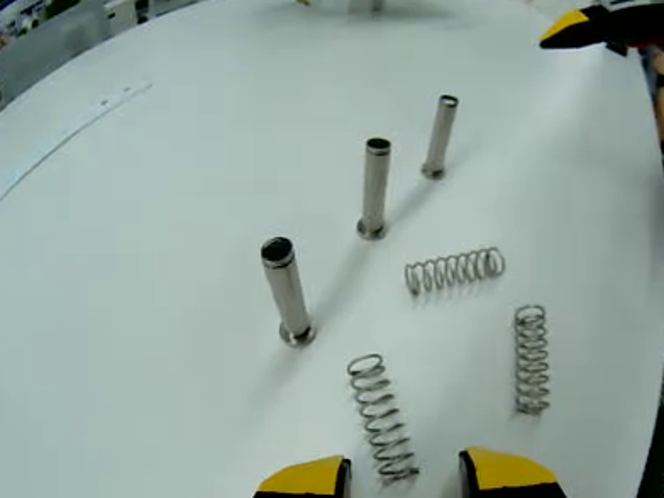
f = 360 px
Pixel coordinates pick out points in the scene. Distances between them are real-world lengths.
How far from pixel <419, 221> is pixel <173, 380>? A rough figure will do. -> 6 in
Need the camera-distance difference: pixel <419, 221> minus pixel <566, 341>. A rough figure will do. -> 2 in
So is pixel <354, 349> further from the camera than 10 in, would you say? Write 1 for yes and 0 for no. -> 0
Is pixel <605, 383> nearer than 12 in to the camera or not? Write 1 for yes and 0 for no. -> 1
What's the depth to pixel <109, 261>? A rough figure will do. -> 8 in
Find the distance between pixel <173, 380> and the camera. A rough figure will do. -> 6 in
